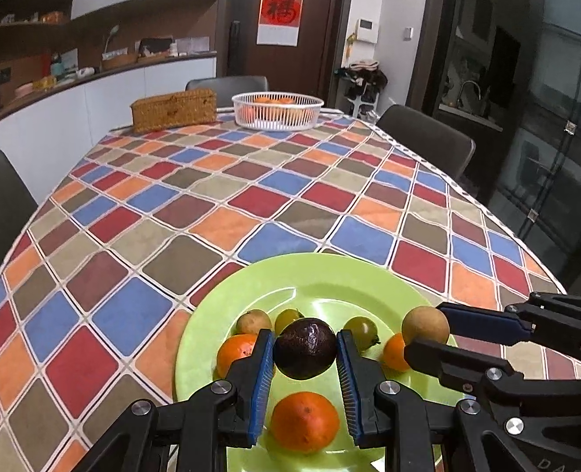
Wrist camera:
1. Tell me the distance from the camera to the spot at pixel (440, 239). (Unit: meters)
From the lens, the spot at pixel (440, 239) is about 0.340 meters away.
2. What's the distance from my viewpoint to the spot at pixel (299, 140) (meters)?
The spot at pixel (299, 140) lies at roughly 0.611 meters from the camera.
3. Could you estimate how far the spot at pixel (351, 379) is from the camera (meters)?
Relative to the camera, the spot at pixel (351, 379) sits at a depth of 0.081 meters.
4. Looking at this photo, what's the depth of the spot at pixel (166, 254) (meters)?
Looking through the camera, the spot at pixel (166, 254) is about 0.276 meters away.
